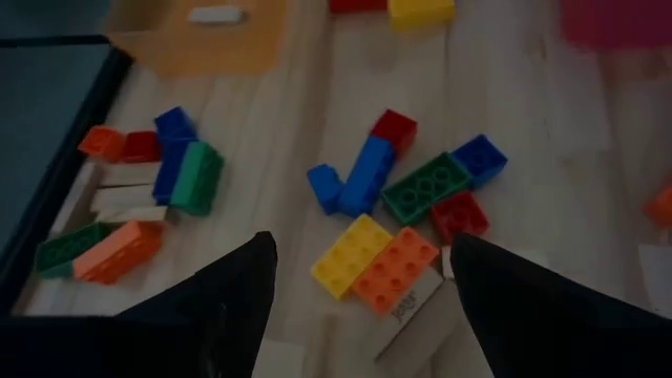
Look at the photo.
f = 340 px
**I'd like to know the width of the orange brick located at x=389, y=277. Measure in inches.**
1.3 inches

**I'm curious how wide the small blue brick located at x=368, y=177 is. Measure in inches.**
1.2 inches

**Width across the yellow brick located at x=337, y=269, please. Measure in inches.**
1.2 inches

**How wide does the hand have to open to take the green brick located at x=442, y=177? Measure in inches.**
1.2 inches

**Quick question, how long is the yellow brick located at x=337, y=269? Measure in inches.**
2.5 inches

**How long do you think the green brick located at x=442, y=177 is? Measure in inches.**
2.6 inches

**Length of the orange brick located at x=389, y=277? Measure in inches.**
2.4 inches

